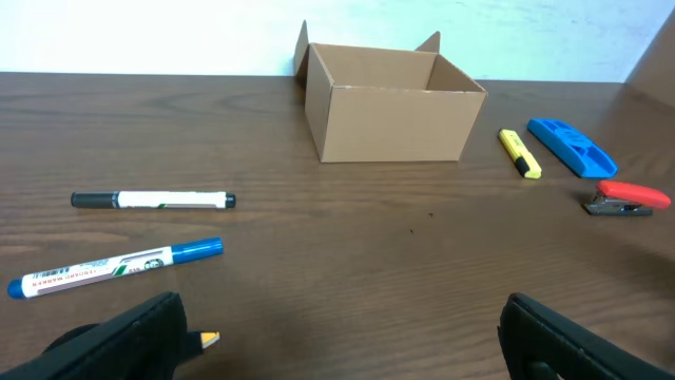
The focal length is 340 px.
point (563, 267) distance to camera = 339 mm
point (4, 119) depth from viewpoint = 393 mm
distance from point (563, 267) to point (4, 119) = 634 mm
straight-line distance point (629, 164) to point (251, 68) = 631 mm
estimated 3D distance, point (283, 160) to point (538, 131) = 418 mm
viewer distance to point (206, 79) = 548 mm
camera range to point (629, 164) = 533 mm
